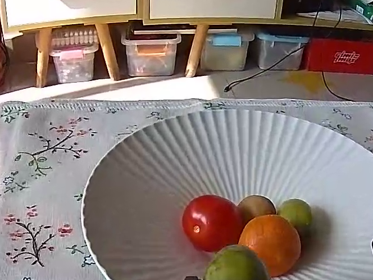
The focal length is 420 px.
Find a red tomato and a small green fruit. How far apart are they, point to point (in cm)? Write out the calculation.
Red tomato: at (211, 223), depth: about 24.7 cm
Small green fruit: at (295, 213), depth: about 26.2 cm
Offset across the image: about 5.2 cm
Depth offset = 26.2 - 24.7 = 1.5 cm
Straight-line distance = sqrt(offset across the image^2 + depth offset^2) = sqrt(5.2^2 + 1.5^2) = 5.4 cm
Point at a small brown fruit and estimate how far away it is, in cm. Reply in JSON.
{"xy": [256, 206], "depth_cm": 26.9}
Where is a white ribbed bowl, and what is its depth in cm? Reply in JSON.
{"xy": [159, 168], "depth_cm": 28.9}
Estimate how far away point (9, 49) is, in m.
1.175
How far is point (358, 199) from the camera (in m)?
0.285
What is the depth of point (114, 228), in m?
0.233
